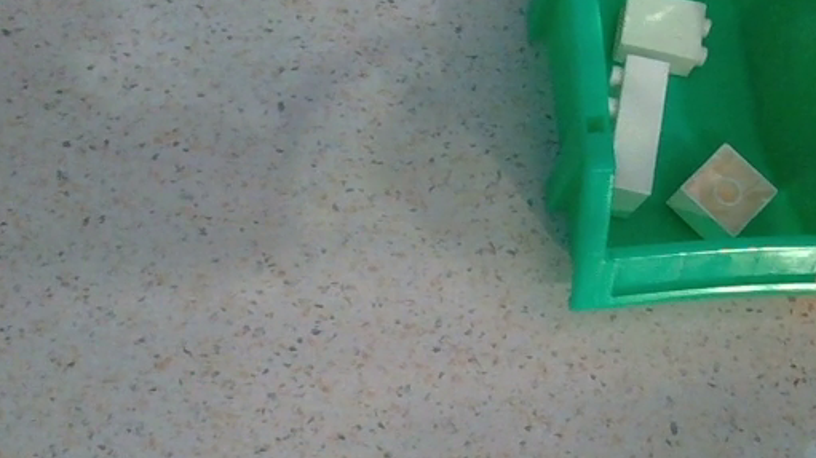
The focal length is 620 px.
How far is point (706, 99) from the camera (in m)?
0.306
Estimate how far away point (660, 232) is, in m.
0.288
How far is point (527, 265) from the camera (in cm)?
28.5
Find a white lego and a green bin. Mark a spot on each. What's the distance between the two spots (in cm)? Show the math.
White lego: pixel (663, 27), depth ≈ 29.4 cm
Green bin: pixel (797, 86), depth ≈ 27.4 cm
Offset in the image plane ≈ 6.4 cm
Depth offset = 29.4 - 27.4 = 2.0 cm
Distance = √(offset in the image plane² + depth offset²) = √(6.4² + 2.0²) = 6.7 cm
